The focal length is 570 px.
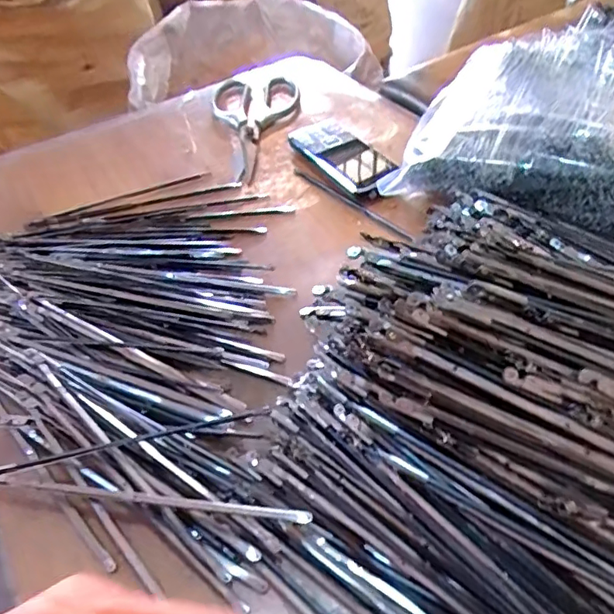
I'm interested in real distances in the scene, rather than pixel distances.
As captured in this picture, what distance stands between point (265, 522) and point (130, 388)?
126 millimetres

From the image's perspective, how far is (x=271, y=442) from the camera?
1.061 feet

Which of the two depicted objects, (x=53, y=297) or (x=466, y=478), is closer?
(x=466, y=478)

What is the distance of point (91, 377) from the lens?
14.22 inches

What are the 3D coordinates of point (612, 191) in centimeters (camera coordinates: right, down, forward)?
(21.8, -8.2, 40.4)

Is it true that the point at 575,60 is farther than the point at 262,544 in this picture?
Yes

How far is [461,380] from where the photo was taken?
269mm

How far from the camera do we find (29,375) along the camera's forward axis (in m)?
0.35

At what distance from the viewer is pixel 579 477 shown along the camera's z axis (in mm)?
250

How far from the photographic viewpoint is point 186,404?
0.35 m

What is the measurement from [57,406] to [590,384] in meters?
0.29

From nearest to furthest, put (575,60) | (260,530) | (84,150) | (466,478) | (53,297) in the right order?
(466,478) < (260,530) < (53,297) < (575,60) < (84,150)

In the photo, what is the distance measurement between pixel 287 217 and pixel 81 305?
0.18m

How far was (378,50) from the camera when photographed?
2.06 m

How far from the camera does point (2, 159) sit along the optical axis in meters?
0.59

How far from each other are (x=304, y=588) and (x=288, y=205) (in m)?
0.32

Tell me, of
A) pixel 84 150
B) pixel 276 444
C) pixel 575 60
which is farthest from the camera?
pixel 84 150

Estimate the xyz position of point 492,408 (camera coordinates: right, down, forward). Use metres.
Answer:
(0.087, 0.048, 0.265)

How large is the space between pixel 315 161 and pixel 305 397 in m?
0.27

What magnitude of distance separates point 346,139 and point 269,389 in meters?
0.28

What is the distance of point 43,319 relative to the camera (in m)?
0.39

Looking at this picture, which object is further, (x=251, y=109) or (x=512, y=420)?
(x=251, y=109)

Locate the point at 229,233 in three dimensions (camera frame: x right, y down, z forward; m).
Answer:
(-0.065, -0.061, 0.473)
